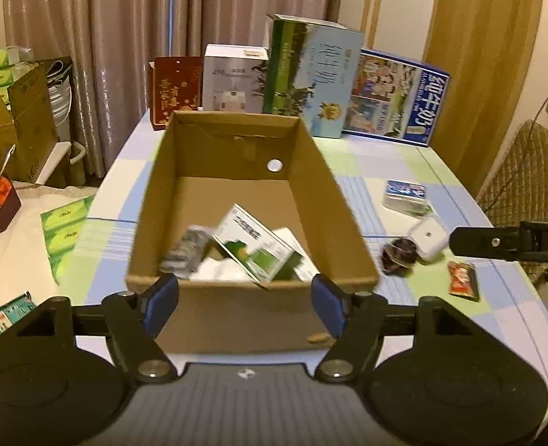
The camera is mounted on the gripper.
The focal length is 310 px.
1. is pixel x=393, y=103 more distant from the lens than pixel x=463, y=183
no
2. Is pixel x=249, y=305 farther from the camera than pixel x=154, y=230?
no
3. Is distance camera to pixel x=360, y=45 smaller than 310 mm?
no
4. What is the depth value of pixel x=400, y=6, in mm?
778 mm
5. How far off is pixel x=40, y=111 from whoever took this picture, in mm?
949 mm
